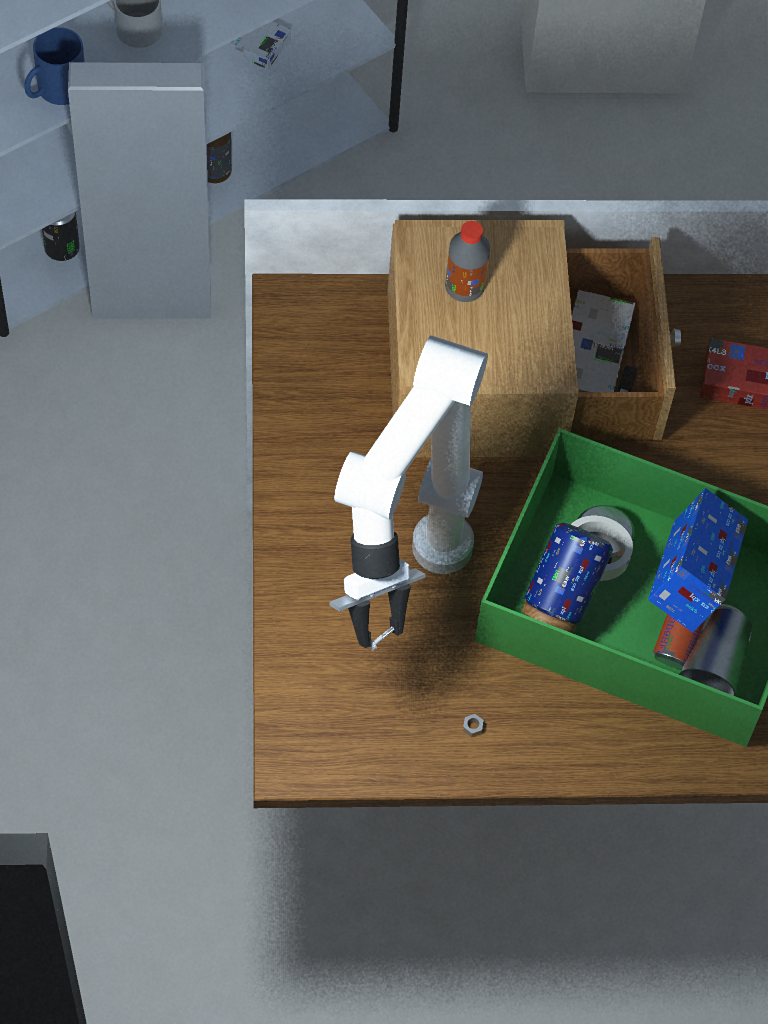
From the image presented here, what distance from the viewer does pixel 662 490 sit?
11.277 ft

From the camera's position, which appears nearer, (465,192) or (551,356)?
(551,356)

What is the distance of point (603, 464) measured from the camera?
344.2 cm

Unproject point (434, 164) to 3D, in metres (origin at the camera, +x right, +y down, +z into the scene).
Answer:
(0.098, -0.675, 4.723)

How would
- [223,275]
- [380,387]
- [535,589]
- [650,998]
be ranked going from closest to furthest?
[535,589] → [380,387] → [650,998] → [223,275]

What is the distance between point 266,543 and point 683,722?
63.6 centimetres

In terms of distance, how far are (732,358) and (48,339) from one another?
1450 millimetres

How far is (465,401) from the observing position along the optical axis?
288.5 cm

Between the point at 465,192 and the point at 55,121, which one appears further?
the point at 465,192

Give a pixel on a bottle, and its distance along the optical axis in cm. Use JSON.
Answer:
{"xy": [467, 263], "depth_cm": 337.3}

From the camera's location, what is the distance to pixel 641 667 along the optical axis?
3252 millimetres

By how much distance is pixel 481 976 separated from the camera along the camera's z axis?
3922mm

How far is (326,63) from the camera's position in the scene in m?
4.505

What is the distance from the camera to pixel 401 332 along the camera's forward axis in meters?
3.425

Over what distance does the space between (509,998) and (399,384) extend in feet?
3.632

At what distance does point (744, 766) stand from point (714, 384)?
591 millimetres

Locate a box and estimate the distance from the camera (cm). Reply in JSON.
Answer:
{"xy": [698, 560], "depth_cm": 321.3}

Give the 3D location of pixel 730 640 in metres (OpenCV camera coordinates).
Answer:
(0.470, 0.174, 3.295)

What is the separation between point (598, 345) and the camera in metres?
3.571
